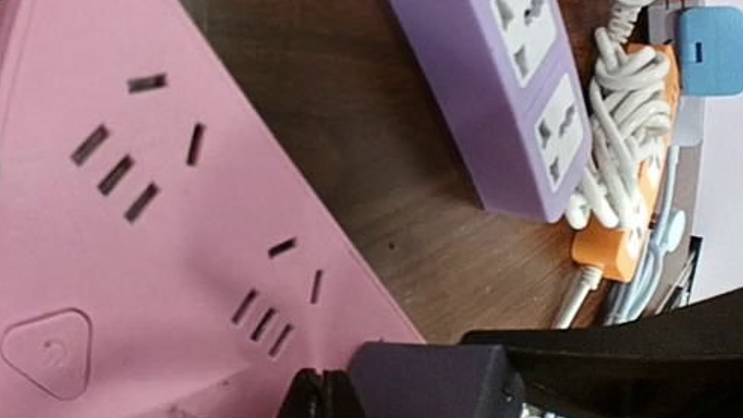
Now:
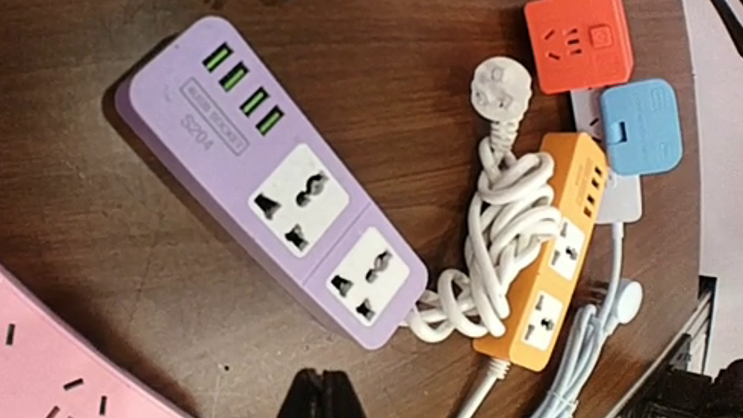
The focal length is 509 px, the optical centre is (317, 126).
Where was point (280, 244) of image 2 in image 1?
[510, 66]
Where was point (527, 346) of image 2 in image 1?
[626, 251]
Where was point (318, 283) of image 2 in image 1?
[530, 126]
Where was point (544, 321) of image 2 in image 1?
[637, 228]
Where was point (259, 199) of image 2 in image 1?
[499, 1]
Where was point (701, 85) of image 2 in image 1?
hidden
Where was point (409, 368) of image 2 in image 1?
[528, 268]
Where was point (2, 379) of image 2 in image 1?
[169, 234]
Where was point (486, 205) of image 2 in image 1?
[608, 91]
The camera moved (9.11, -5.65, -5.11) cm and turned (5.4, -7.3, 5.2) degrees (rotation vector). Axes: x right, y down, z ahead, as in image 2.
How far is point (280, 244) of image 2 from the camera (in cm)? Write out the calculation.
Match in image 1: (510, 66)
Lens distortion: too large to triangulate
Depth: about 19.2 cm
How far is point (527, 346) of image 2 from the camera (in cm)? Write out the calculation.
Match in image 1: (626, 251)
Lens distortion: too large to triangulate
Depth: about 27.3 cm
